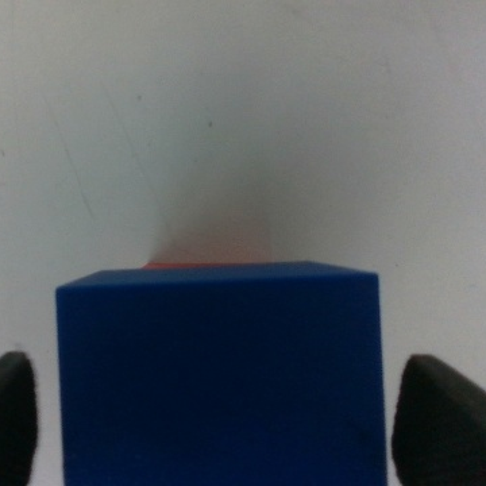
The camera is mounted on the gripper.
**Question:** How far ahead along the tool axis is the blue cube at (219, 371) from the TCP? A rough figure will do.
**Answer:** 0.01 m

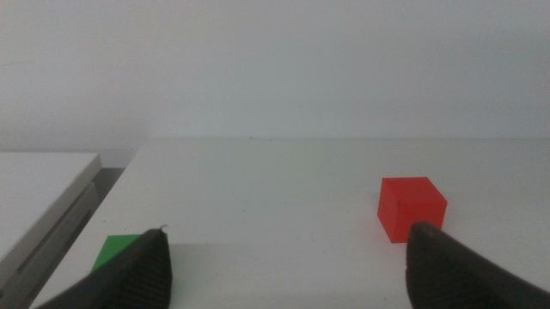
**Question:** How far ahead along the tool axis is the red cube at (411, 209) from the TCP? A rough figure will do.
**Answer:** 0.25 m

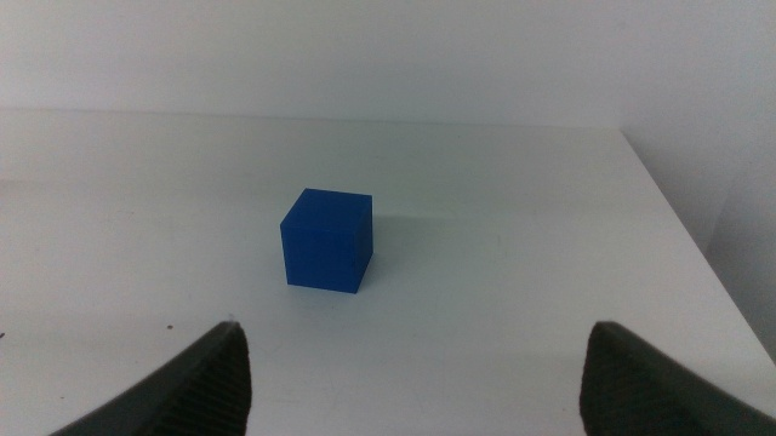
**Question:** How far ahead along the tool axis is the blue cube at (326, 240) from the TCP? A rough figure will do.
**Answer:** 0.23 m

